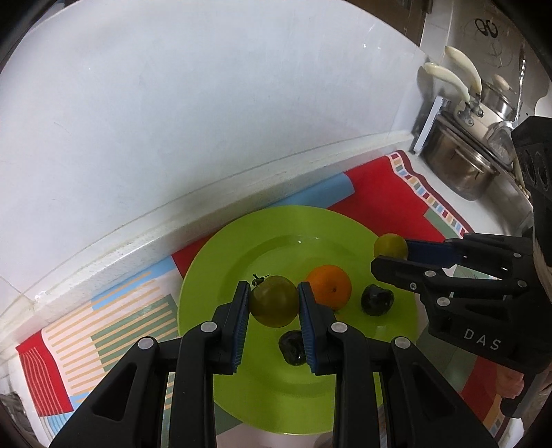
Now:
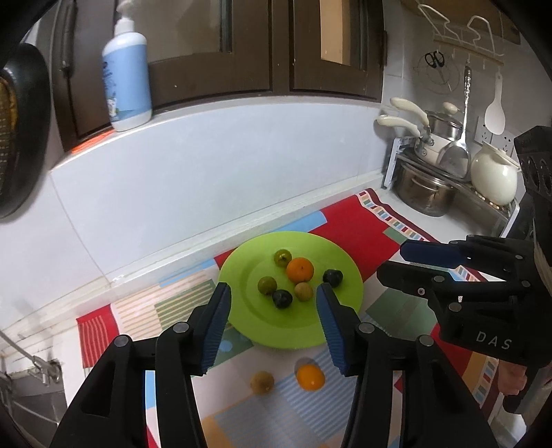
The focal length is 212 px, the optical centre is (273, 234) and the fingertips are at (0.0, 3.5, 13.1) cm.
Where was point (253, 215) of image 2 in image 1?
[242, 177]
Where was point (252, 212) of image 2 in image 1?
[240, 172]
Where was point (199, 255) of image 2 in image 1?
[149, 252]
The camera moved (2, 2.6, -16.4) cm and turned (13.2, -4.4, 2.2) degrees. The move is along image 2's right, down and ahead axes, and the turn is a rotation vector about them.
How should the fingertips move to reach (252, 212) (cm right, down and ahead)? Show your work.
Same point in image 1: (240, 172)
Lens distortion: too large to triangulate
Estimated depth: about 37.1 cm
Right of the camera = (x - centre x) * depth / focal length = (252 - 273) * 37.1 / 212 = -3.7 cm
Down from the camera = (y - centre y) * depth / focal length = (212 - 234) * 37.1 / 212 = -3.9 cm
Offset = (right, down, depth) - fingertips = (-3.7, -3.9, 37.1) - (0.0, 3.5, 13.1) = (-3.7, -7.4, 24.0) cm
Would the fingertips close on that exact spot? no
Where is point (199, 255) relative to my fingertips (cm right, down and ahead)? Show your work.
Same point in image 1: (149, 252)
Lens distortion: large, but it mostly cancels out here
Without the rotation = (149, 252) rotated by (-13.2, 4.4, -2.2) degrees = (166, 306)
Shift in y = 306 - 255 = 51 px
Pixels from centre = 306 - 234 = 72 px
Depth = (focal length * move down - pixels from centre * move ahead) / shift = (212 * 2.6 - 72 * (-16.4)) / 51 = (551.2 - (-1180.8)) / 51 = 1732 / 51 = 34.0 cm
Right of the camera: about -12.4 cm
Down from the camera: about 3.6 cm
Offset = (right, down, depth) - fingertips = (-12.4, 3.6, 34.0) - (0.0, 3.5, 13.1) = (-12.4, 0.1, 20.9) cm
Would the fingertips close on that exact spot? no
